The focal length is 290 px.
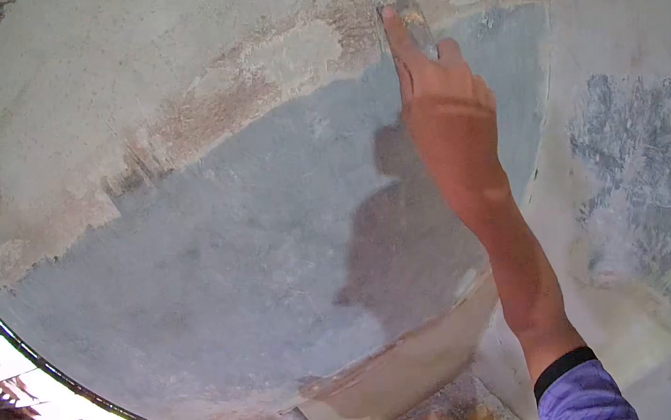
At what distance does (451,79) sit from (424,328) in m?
0.62

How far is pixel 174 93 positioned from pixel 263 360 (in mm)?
400

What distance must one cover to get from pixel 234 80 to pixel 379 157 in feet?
0.58

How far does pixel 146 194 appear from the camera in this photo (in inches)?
8.47

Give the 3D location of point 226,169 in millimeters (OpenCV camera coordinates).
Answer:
(-97, -35, 242)

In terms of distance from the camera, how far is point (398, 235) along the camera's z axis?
15.54 inches

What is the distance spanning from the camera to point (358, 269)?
39.5 cm

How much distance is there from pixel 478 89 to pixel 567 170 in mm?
471

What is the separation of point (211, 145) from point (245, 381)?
40.8 centimetres

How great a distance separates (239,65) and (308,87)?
0.212ft

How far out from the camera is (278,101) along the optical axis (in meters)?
0.23

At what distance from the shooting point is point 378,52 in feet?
0.81

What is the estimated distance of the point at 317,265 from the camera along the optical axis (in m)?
0.35

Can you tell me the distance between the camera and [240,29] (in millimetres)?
185

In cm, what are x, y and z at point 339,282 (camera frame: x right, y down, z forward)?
(0.5, 9.9, 39.0)

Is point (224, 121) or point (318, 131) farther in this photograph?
point (318, 131)

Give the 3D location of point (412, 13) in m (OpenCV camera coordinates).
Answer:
(0.068, -0.175, 0.209)

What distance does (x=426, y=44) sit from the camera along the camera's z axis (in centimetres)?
21.6

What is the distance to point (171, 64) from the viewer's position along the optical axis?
0.17 m
